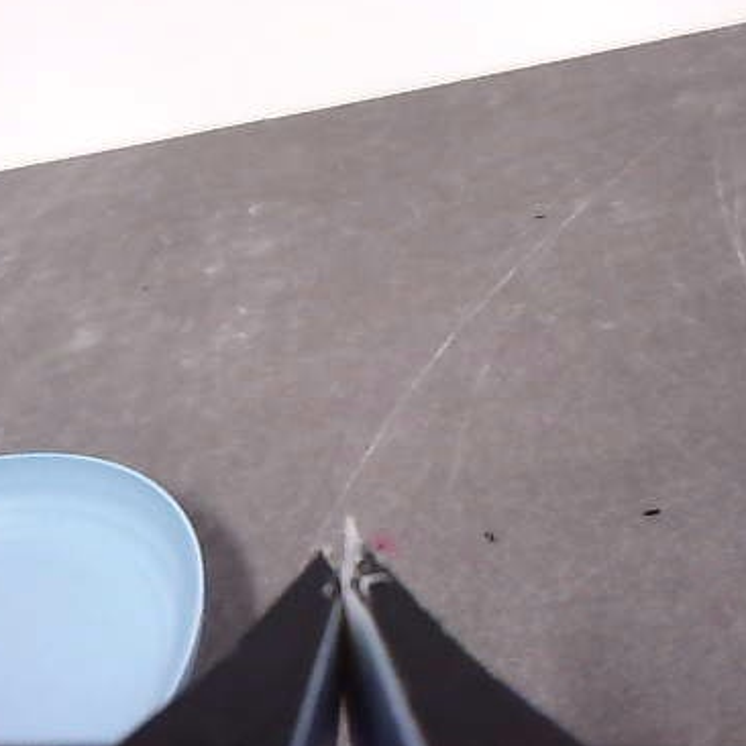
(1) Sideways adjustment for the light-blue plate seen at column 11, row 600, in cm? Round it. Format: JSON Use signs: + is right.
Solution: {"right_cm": -12}
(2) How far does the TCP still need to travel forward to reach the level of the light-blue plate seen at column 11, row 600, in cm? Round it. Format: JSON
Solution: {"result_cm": 16}
